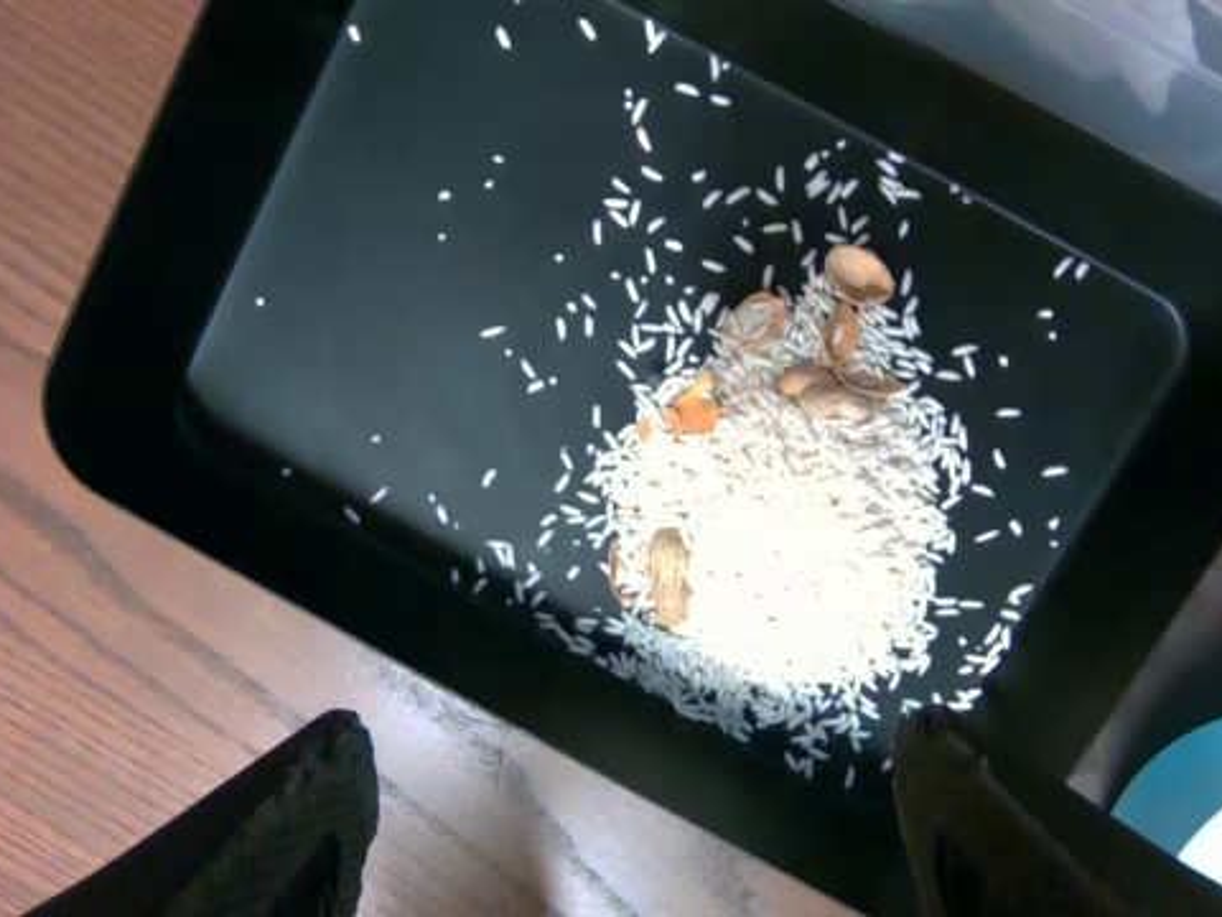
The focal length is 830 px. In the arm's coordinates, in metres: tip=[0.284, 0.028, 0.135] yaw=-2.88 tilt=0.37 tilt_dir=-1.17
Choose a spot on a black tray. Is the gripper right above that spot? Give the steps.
Black tray: at (222, 398)
Where the gripper would land: (649, 535)
Gap right in the picture ~ -0.128 m
Gap up in the picture ~ 0.037 m
Picture right, in the arm's axes = (cos(yaw), sin(yaw)) = (cos(-2.88), sin(-2.88)) = (-0.966, -0.259)
Picture up, in the arm's axes = (-sin(yaw), cos(yaw)) = (0.259, -0.966)
Move = gap right * picture right + gap up * picture up = -0.128 * (-0.966, -0.259) + 0.037 * (0.259, -0.966) = (0.133, -0.003) m
Goal = tip + move = (0.284, 0.028) + (0.133, -0.003) = (0.417, 0.025) m
Length of the move = sqrt(0.133**2 + (-0.003)**2) = 0.133 m
Lined up (within 0.02 m)? 0.133 >= 0.02, so no
